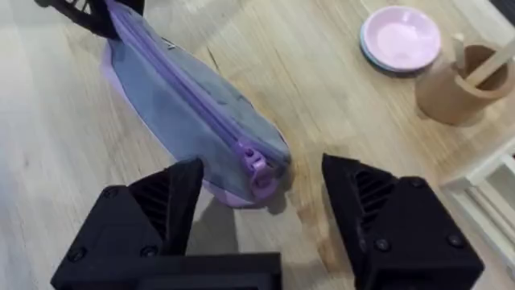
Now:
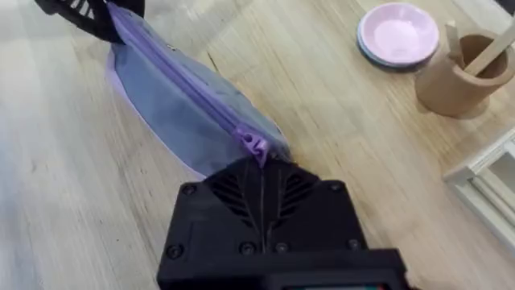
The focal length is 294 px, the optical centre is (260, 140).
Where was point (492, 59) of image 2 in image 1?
[493, 71]
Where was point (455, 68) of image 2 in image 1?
[457, 78]
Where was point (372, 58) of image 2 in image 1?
[374, 61]
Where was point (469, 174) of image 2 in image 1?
[466, 184]
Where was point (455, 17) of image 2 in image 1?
[457, 23]
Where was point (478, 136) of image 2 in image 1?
[475, 145]
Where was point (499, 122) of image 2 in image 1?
[495, 131]
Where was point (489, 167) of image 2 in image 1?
[486, 179]
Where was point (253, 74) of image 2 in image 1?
[254, 73]
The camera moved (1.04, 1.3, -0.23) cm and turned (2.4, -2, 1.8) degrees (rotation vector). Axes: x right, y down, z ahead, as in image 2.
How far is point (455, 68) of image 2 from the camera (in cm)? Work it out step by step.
Match in image 1: (457, 78)
Lens distortion: small
With the camera's turn undone = (457, 78) rotated by (-2.4, 2, -1.8) degrees = (469, 83)
Disparity in y = 83 - 68 = 15 px
Pixels from centre = 83 - 140 = -57 px
Depth = (focal length * move down - pixels from centre * move ahead) / disparity = (294 * 1.3 - (-57) * (-0.23)) / 15 = (382.2 - 13.11) / 15 = 369.09 / 15 = 24.6 cm
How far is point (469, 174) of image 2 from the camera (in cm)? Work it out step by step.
Match in image 1: (466, 184)
Lens distortion: small
With the camera's turn undone = (466, 184) rotated by (-2.4, 2, -1.8) degrees = (485, 191)
Disparity in y = 191 - 174 = 17 px
Pixels from centre = 191 - 140 = 51 px
Depth = (focal length * move down - pixels from centre * move ahead) / disparity = (294 * 1.3 - 51 * (-0.23)) / 17 = (382.2 - (-11.73)) / 17 = 393.93 / 17 = 23.2 cm
